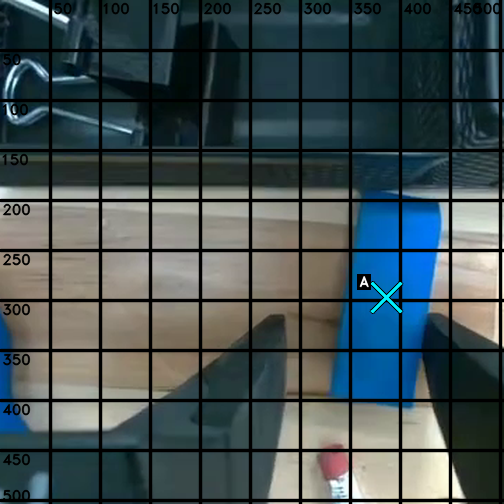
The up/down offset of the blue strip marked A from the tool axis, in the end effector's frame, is 0.9cm up.
